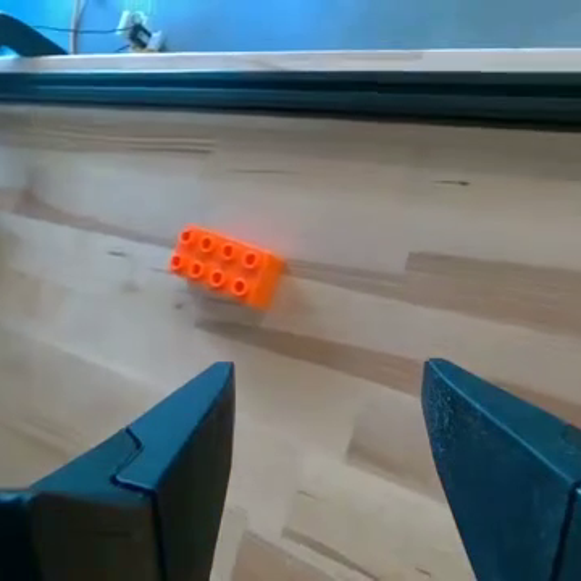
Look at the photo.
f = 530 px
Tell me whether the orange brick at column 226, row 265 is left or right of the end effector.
Left
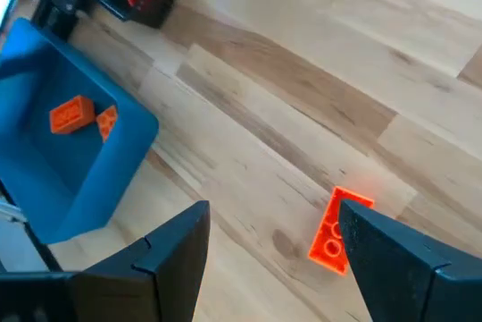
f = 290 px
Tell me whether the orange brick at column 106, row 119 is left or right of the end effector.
Left
